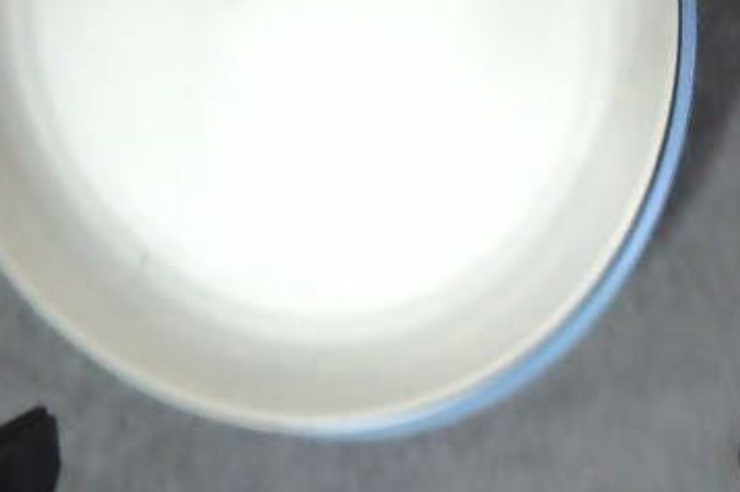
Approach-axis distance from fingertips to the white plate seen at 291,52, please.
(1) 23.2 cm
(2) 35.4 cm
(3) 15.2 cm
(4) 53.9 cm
(3)
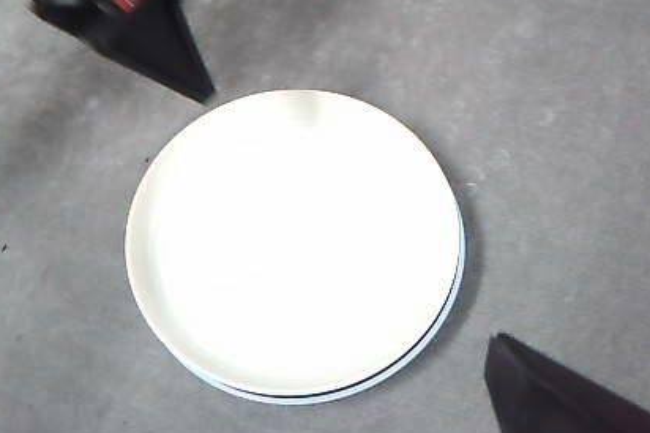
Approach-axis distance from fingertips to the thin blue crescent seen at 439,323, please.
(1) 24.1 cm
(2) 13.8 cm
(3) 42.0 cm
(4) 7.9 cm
(1)
